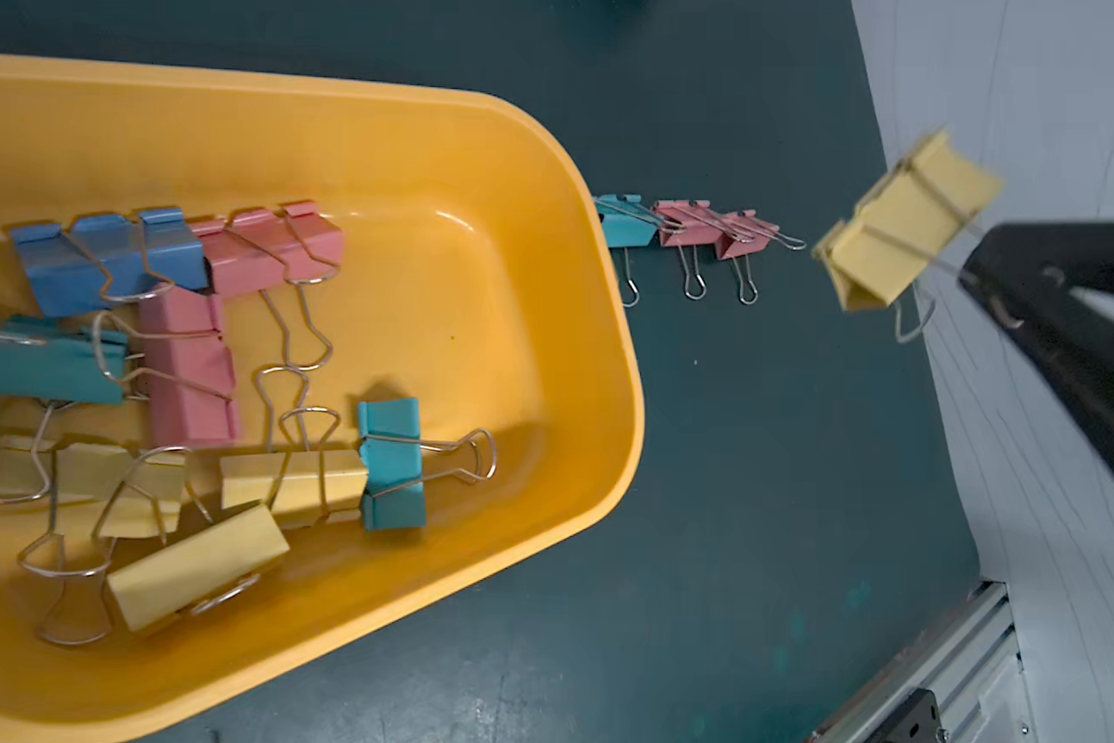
* **width of the yellow clip at (929, 199):** 2.7 cm
